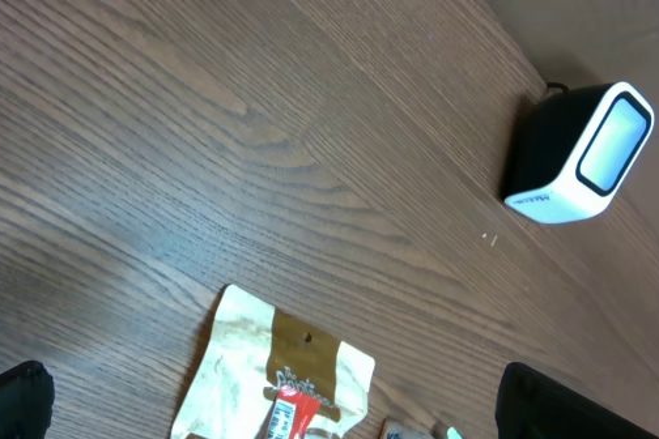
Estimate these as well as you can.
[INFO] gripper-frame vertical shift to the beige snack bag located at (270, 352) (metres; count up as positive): -0.12
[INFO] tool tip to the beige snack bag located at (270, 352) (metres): 0.20
